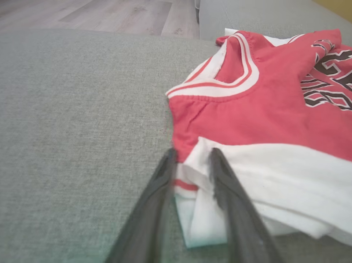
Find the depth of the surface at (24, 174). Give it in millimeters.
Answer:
~107 mm
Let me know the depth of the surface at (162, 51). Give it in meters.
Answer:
~0.233 m
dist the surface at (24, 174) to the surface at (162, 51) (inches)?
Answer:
~7.6 in
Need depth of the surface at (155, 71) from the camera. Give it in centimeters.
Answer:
~19.4 cm
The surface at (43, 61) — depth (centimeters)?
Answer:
~20.0 cm
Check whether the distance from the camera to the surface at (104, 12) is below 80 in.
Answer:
yep
